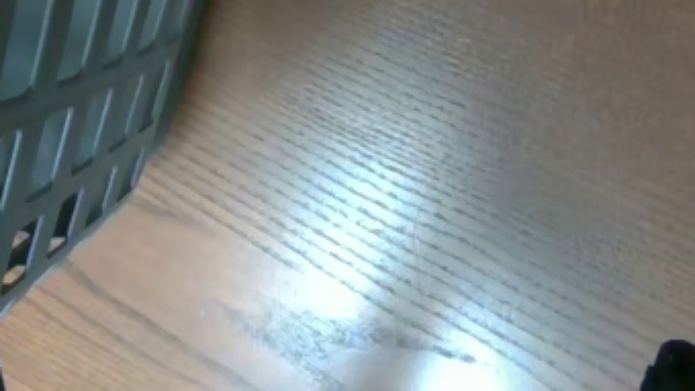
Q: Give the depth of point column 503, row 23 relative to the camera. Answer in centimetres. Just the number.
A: 25.5
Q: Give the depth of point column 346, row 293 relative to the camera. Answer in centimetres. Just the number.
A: 31.0
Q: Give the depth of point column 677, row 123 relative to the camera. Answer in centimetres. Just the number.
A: 25.2
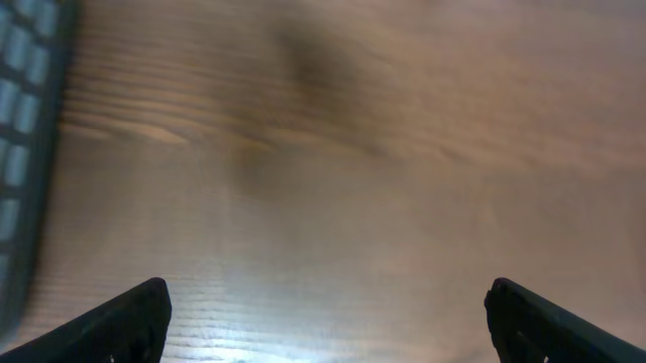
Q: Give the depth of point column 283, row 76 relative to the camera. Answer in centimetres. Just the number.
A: 31.2
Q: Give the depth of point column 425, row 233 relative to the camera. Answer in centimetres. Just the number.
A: 31.5
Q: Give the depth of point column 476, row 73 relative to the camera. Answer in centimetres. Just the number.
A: 34.8
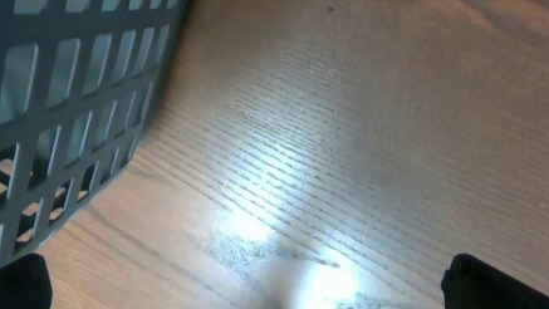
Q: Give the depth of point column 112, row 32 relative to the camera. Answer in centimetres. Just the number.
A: 16.4
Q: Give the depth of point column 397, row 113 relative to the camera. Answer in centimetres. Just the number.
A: 26.3
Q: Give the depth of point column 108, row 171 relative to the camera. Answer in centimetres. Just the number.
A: 23.8
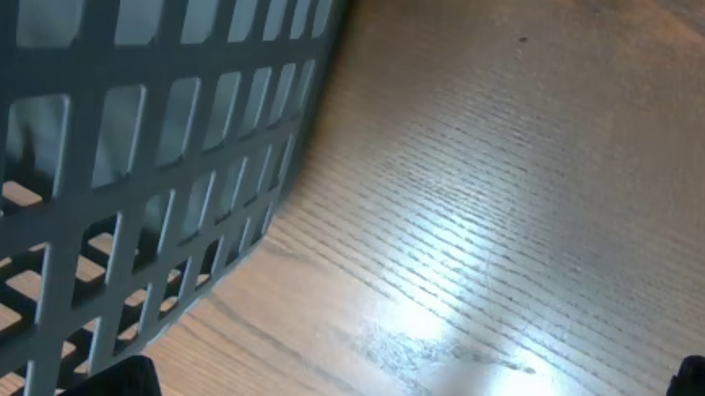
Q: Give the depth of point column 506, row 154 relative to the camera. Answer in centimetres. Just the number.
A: 26.1
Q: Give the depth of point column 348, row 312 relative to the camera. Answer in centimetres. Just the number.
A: 32.1
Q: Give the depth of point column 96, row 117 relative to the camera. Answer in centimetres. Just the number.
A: 12.2
